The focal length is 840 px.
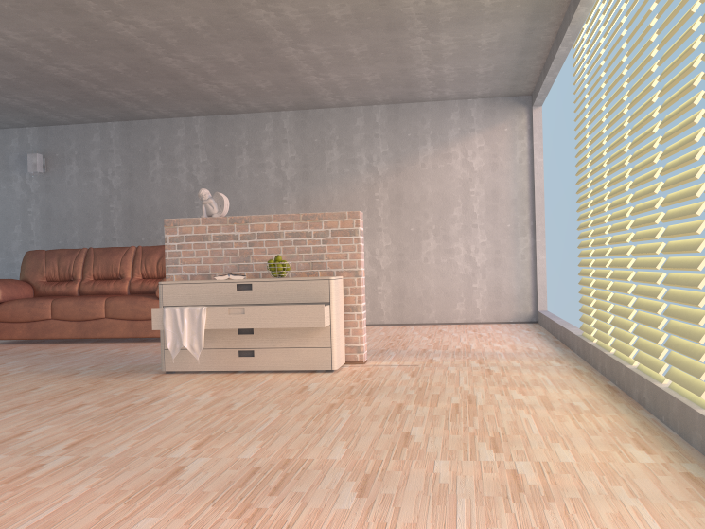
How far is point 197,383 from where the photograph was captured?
16.4 ft

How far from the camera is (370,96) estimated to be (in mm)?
8916

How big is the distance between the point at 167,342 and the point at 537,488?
323cm

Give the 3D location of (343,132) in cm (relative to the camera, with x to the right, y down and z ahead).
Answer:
(-11, -149, 948)

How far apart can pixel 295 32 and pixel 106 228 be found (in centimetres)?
446

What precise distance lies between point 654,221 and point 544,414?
954 mm

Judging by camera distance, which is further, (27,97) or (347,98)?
(347,98)

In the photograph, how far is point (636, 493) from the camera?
245cm

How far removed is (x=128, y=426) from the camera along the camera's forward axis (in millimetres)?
3656

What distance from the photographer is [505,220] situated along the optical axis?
30.4 feet

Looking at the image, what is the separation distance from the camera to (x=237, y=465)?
2.89 meters

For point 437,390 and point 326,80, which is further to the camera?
point 326,80

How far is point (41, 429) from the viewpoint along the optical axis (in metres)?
3.63

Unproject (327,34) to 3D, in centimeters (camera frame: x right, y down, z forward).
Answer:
(-19, -177, 650)

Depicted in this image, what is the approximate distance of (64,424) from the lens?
3.74 meters

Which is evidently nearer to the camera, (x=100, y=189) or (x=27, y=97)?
(x=27, y=97)

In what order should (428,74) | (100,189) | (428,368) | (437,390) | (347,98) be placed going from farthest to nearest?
1. (100,189)
2. (347,98)
3. (428,74)
4. (428,368)
5. (437,390)

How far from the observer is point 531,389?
4.47 metres

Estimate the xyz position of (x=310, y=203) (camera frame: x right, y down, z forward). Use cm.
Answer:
(-48, -69, 953)

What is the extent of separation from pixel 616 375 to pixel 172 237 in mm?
3147

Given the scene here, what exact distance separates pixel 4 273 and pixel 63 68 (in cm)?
377

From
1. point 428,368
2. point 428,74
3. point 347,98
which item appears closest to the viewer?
point 428,368

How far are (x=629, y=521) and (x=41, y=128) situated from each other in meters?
9.25
